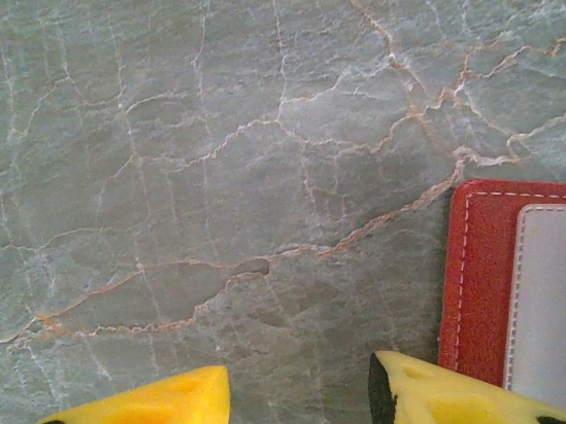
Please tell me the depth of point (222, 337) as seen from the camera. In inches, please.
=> around 4.3 in
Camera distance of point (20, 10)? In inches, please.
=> around 4.6 in
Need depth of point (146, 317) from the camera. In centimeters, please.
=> around 11.4 cm
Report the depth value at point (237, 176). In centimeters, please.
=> around 10.7 cm
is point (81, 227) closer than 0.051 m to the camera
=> nope
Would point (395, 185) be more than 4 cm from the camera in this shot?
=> yep
